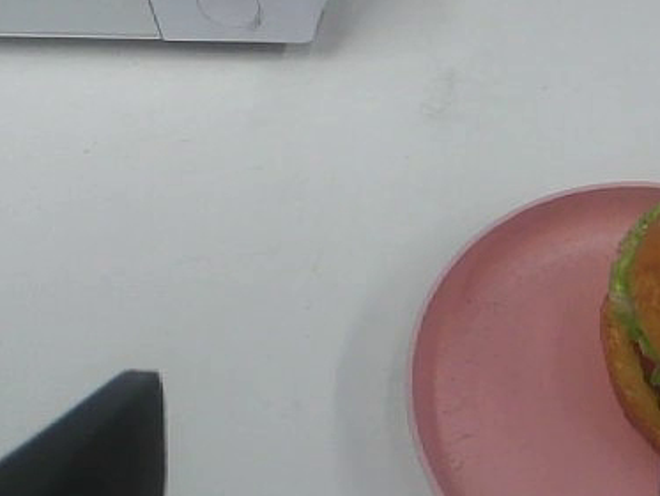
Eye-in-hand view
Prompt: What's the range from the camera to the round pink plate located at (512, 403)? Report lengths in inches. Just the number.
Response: 15

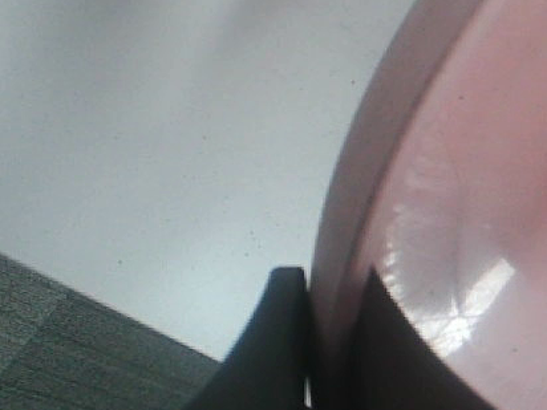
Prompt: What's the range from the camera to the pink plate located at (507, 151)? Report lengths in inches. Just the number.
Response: 5

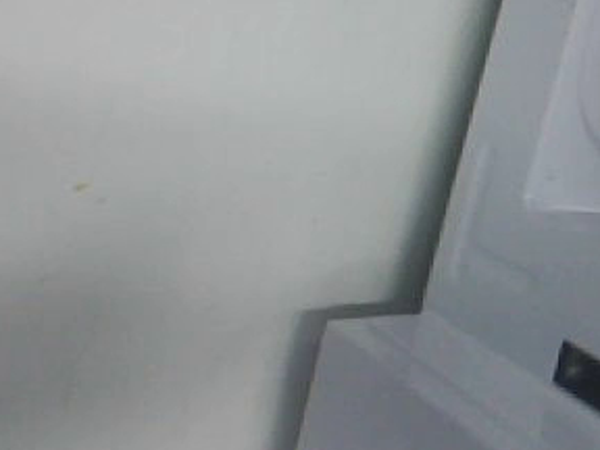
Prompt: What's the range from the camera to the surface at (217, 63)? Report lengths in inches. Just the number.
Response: 11

